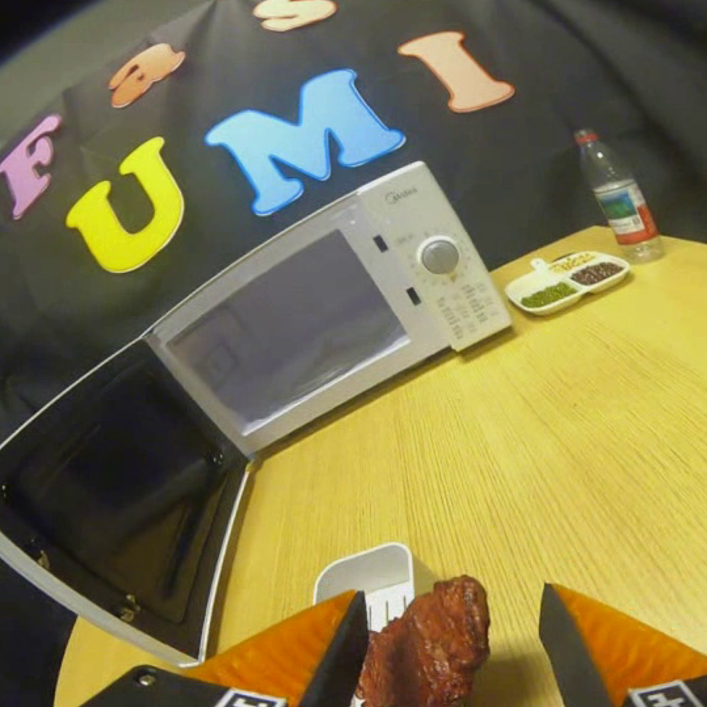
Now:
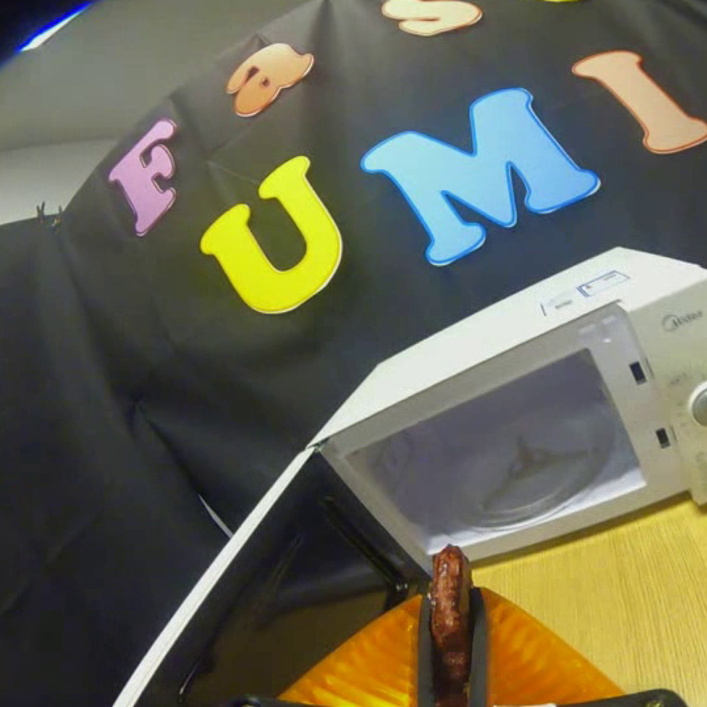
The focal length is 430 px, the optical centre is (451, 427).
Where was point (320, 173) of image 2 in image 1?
[171, 150]
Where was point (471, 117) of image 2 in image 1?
[301, 95]
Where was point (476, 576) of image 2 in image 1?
[285, 452]
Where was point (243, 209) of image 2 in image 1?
[105, 185]
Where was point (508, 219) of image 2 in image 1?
[323, 174]
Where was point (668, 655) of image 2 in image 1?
[431, 465]
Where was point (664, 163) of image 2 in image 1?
[465, 119]
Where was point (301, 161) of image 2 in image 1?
[156, 141]
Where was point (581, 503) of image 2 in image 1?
[362, 366]
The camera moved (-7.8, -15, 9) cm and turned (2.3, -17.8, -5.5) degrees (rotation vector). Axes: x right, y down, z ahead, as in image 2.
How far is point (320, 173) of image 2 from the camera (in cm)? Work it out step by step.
In image 1: (171, 150)
Lens distortion: too large to triangulate
Estimated depth ≈ 66.1 cm
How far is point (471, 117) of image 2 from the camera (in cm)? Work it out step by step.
In image 1: (301, 95)
Lens distortion: too large to triangulate
Estimated depth ≈ 57.7 cm
